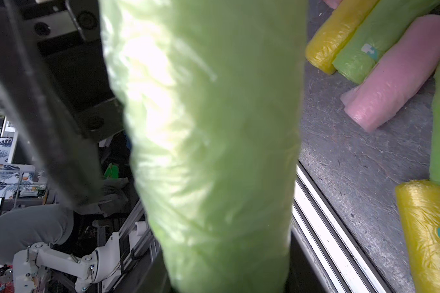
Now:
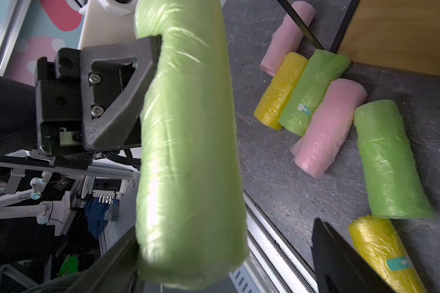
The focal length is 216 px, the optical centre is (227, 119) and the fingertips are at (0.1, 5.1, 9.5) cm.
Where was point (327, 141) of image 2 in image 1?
[393, 92]
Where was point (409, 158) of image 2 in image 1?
out of view
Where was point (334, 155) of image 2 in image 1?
[397, 109]
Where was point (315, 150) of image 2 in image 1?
[375, 100]
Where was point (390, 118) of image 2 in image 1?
out of view
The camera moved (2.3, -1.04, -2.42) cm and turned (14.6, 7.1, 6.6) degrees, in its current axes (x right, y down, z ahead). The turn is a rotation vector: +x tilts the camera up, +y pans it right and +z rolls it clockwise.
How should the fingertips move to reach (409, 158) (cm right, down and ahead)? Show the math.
Same point in image 1: out of view, so can't triangulate
Depth by eye ≈ 24.9 cm
Right of the camera ≈ 21.0 cm
Down from the camera ≈ 4.3 cm
From the fingertips = (right, down, depth) - fingertips = (21.0, 4.3, 24.9) - (0.1, 5.1, 9.5) = (20.9, -0.8, 15.4) cm
Between the fingers? no
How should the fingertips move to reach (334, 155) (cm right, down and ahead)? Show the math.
Same point in image 1: (397, 109)
Lens distortion: small
Corrected for the turn = (397, 109) rotated by (-14.6, -7.1, -6.6) degrees = (360, 146)
Parallax in x = 360 - 334 = 26 px
Pixels from centre = 360 - 227 = 133 px
Depth = (focal length * move right - pixels from centre * move ahead) / parallax = (216 * 2.3 - 133 * (-2.42)) / 26 = (496.8 - (-321.86)) / 26 = 818.66 / 26 = 31.5 cm
Right of the camera ≈ 15.6 cm
Down from the camera ≈ 4.9 cm
From the fingertips = (right, down, depth) - fingertips = (15.6, 4.9, 31.5) - (0.1, 5.1, 9.5) = (15.5, -0.2, 22.0) cm
Between the fingers? no
